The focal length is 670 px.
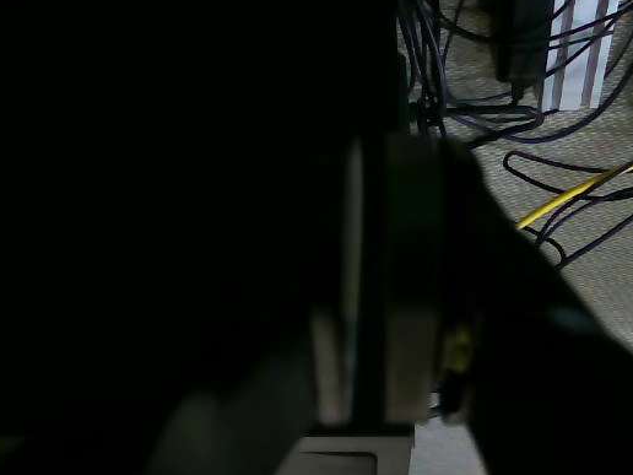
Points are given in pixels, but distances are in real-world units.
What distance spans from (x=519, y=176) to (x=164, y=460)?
75.8 cm

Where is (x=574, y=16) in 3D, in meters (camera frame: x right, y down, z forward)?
(0.245, -0.209, 0.603)

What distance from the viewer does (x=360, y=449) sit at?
0.274m

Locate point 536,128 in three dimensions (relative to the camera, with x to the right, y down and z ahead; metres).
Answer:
(0.248, -0.122, 0.722)

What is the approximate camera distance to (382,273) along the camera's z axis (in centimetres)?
9.4

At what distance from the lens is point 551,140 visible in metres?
0.738

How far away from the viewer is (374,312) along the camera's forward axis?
0.094 metres

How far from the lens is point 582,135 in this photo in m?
0.733

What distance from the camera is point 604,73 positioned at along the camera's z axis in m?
0.670

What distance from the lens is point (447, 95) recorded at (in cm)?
67.8

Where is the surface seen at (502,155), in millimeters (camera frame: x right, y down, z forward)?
(217, -95, 751)

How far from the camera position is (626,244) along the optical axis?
2.951ft

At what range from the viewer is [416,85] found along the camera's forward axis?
642mm
